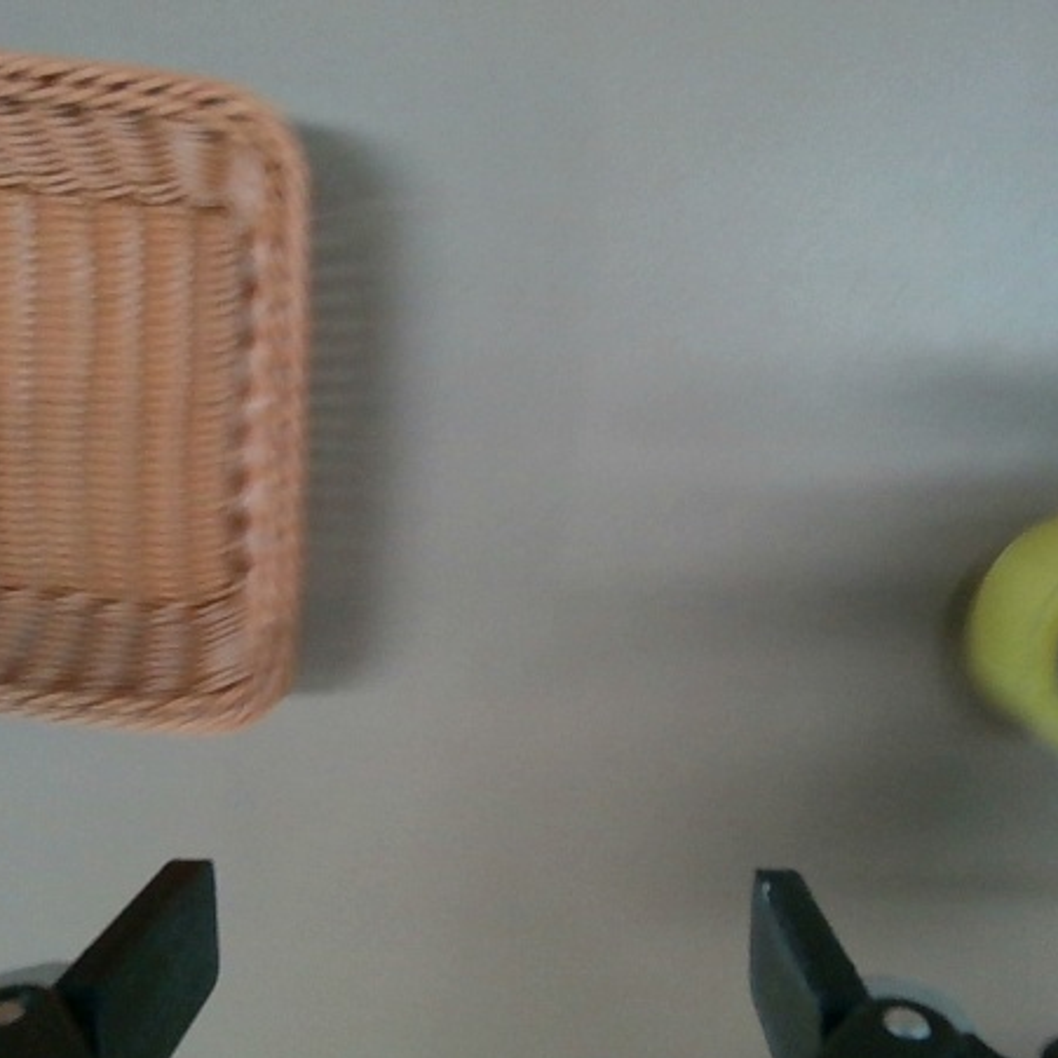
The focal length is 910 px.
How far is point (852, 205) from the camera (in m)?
0.39
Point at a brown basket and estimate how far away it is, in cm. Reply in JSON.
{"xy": [48, 252], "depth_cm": 37.9}
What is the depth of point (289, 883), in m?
0.46
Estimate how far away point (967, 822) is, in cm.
46.1
